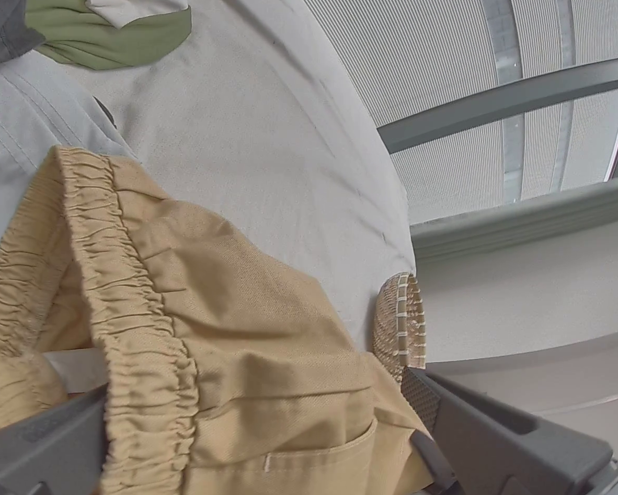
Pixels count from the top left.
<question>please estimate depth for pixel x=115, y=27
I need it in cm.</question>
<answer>14.3</answer>
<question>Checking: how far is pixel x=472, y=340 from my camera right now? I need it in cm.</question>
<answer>172.2</answer>
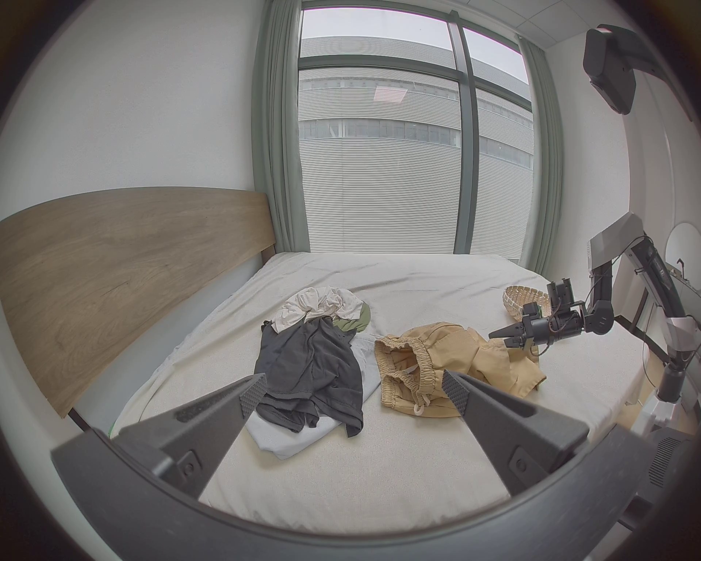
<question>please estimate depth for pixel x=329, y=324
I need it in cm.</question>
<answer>54.7</answer>
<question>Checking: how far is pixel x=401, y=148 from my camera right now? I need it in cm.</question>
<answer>129.9</answer>
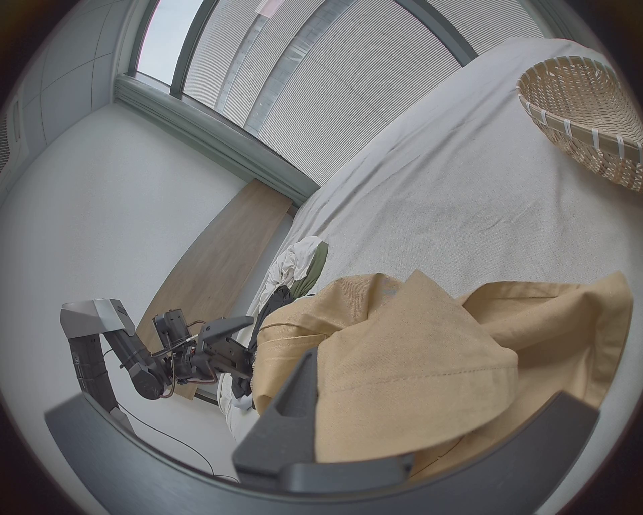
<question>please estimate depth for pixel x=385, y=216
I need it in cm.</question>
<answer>36.0</answer>
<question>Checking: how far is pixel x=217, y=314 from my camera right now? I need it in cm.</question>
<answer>80.4</answer>
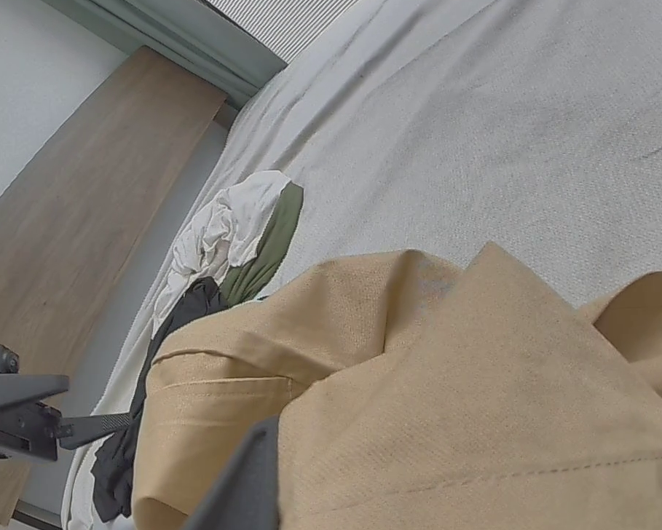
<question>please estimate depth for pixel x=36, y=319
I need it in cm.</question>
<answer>73.4</answer>
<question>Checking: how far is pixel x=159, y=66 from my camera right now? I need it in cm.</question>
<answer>117.1</answer>
